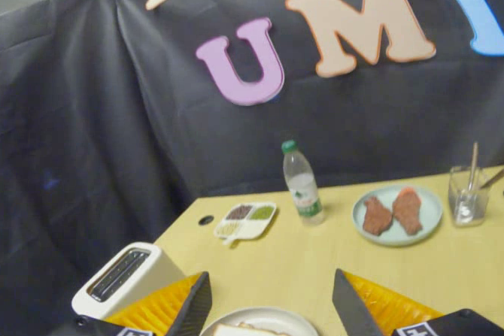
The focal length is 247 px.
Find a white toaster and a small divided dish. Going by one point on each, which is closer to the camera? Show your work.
White toaster: pixel (127, 279), depth ~ 32.3 cm
Small divided dish: pixel (245, 219), depth ~ 66.5 cm
Compare the depths: 32.3 < 66.5
Answer: white toaster
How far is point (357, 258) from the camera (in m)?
0.443
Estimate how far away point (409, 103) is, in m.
0.551
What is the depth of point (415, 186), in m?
0.536
